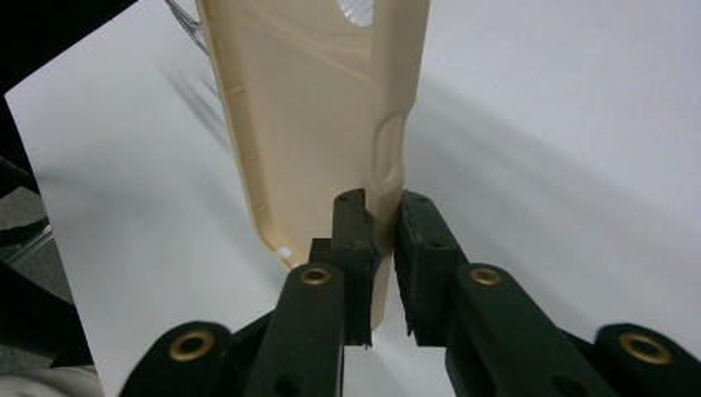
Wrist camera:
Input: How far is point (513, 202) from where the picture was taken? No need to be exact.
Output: 18 centimetres
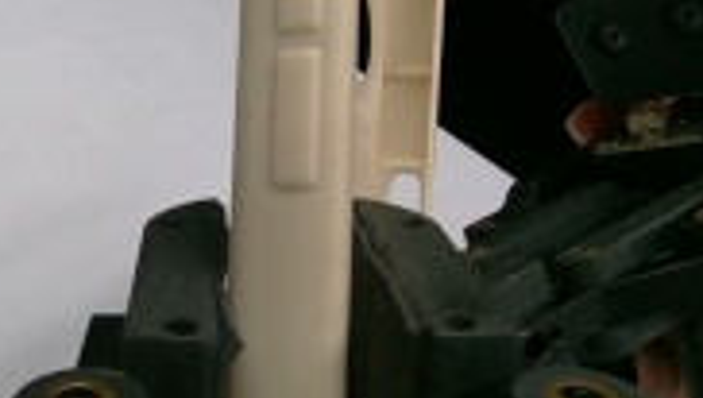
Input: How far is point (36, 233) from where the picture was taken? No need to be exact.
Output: 30 centimetres
